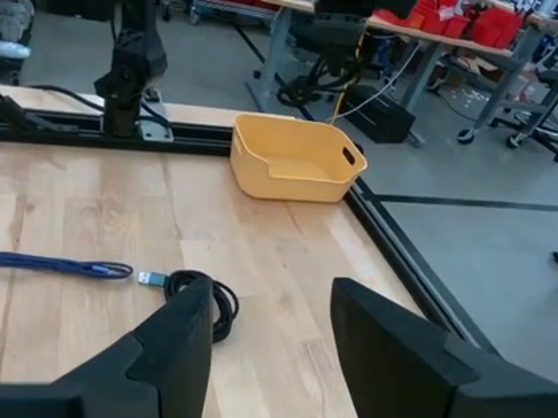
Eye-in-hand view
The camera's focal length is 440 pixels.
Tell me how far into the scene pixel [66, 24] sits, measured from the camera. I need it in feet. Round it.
11 feet
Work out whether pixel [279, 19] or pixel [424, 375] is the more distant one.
pixel [279, 19]
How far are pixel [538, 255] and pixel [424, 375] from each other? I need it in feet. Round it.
9 feet
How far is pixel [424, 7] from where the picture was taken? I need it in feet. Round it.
9 feet
